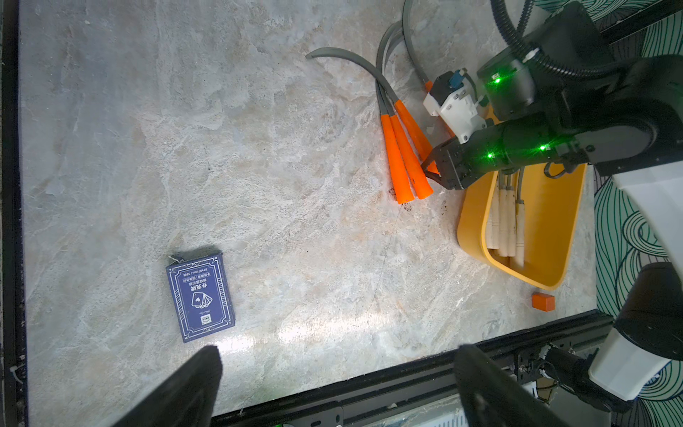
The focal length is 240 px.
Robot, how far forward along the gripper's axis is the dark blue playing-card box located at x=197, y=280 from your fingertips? Close to 0.169 m.
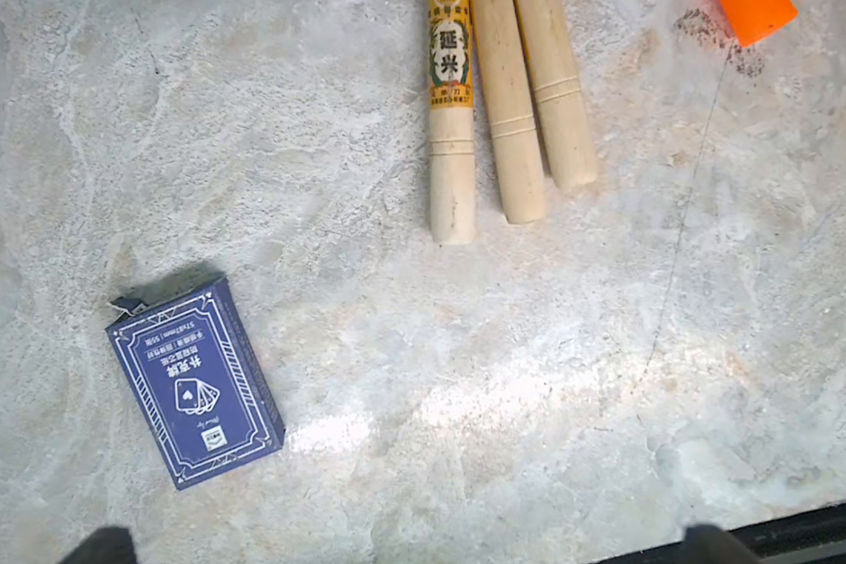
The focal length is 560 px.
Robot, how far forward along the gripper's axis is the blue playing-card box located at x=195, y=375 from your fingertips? Close to 0.165 m.
